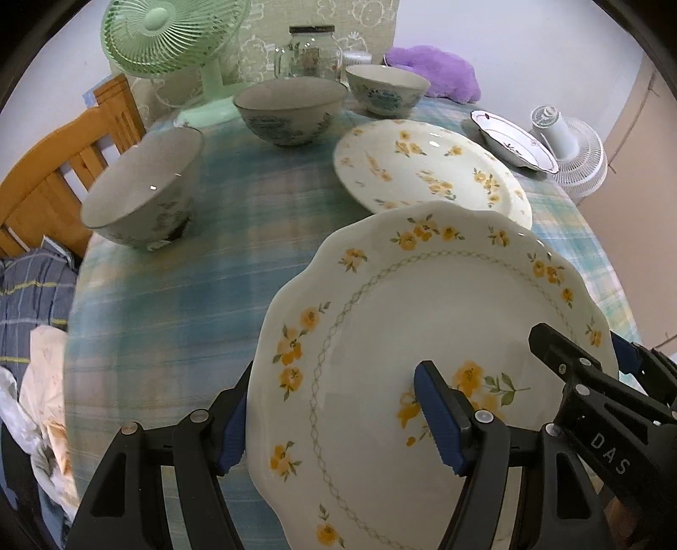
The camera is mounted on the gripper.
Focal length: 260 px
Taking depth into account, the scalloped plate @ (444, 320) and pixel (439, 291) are 1.6 centimetres apart.
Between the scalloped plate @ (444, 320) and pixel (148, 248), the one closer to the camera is the scalloped plate @ (444, 320).
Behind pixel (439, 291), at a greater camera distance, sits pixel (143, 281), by 4.0 centimetres.
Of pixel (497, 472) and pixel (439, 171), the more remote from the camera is pixel (439, 171).
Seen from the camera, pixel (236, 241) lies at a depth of 19.8 centimetres.
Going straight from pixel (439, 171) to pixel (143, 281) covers 31.4 centimetres.
